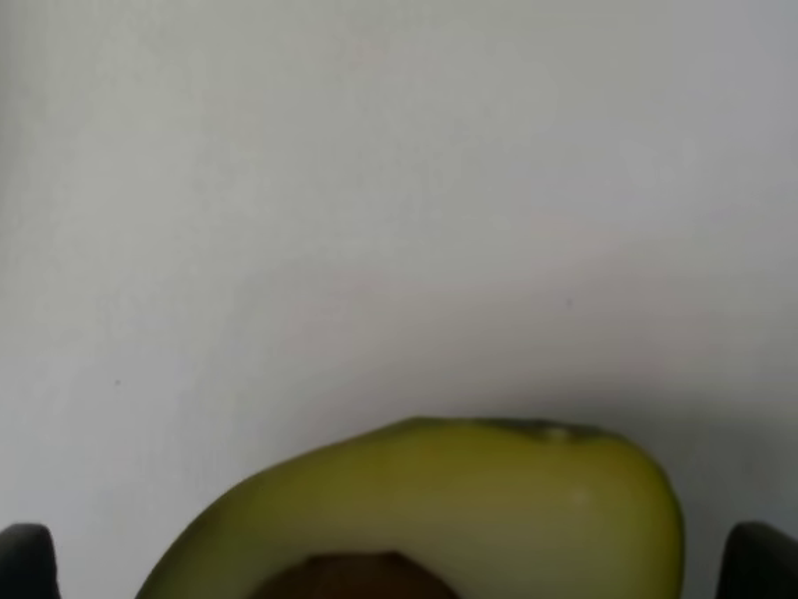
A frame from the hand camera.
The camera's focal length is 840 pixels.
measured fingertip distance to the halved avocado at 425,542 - 0.011 metres
